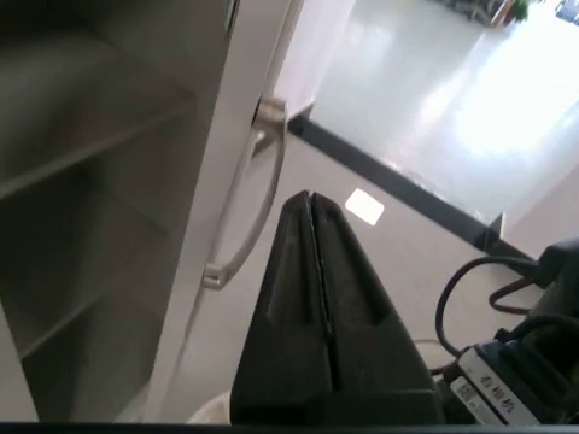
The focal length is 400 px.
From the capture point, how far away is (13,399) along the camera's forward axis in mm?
319

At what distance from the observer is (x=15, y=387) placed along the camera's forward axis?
0.31m

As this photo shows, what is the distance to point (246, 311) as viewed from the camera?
1101 mm

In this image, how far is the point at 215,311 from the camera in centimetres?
107.1

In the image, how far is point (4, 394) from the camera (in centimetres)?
30.4

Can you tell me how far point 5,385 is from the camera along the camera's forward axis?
300 millimetres

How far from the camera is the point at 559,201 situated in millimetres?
1214
